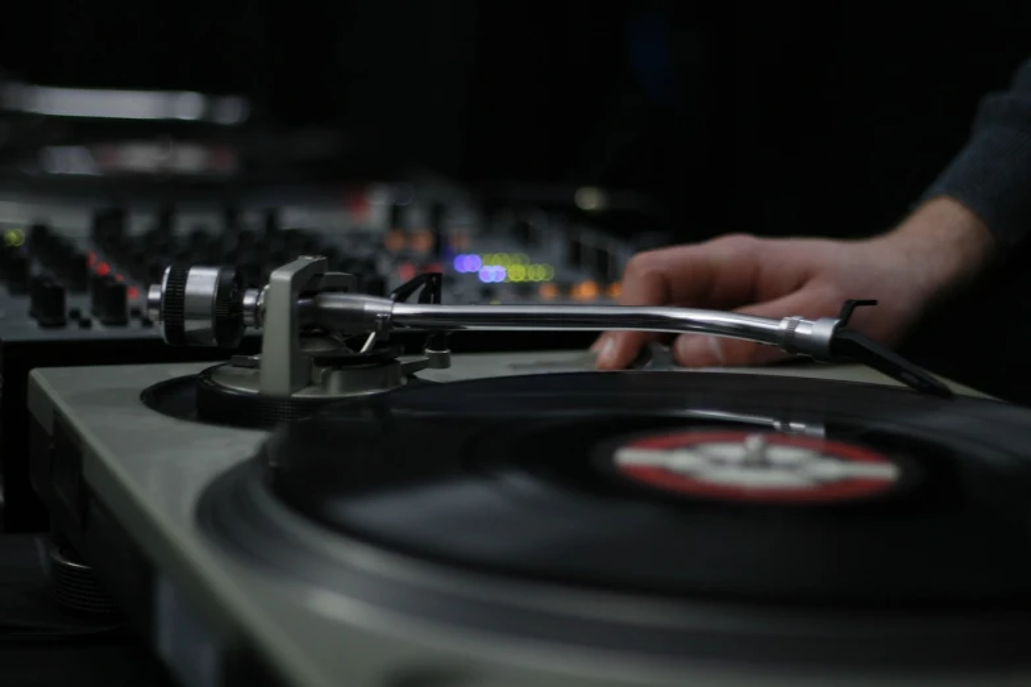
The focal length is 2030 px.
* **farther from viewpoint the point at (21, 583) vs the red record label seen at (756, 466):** point at (21, 583)
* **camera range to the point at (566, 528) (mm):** 609
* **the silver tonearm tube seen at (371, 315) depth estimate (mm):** 805
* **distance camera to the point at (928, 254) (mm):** 1072
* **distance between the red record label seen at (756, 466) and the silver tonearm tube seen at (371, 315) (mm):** 199
